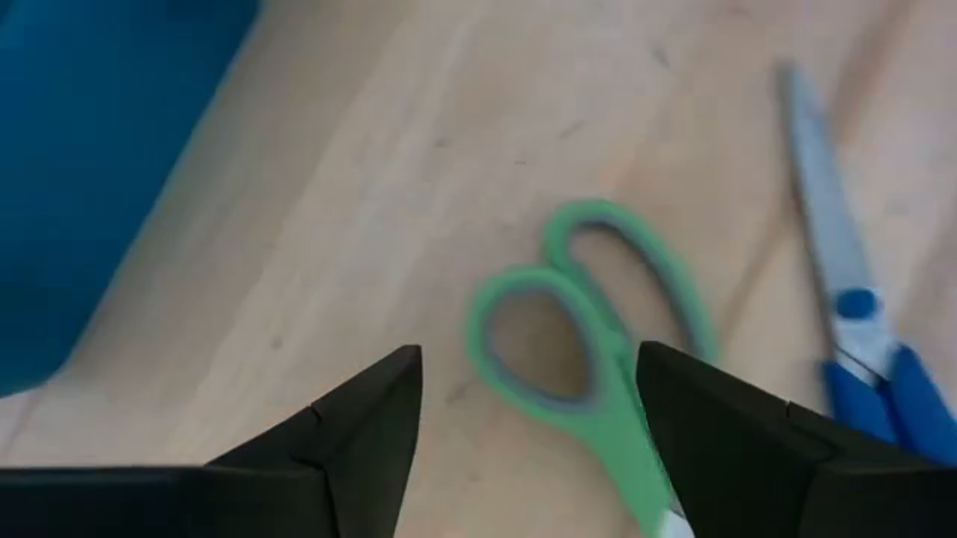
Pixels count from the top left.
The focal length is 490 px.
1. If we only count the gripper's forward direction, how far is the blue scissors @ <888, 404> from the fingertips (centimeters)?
about 2.6 cm
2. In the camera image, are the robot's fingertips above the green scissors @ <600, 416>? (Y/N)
Y
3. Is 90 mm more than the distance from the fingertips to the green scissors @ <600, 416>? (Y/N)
Y
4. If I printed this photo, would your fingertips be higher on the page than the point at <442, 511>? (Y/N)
Y
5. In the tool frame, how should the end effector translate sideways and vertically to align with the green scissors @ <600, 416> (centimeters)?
right 2.4 cm, down 3.2 cm
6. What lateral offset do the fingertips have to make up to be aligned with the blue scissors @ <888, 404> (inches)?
right 4.4 in
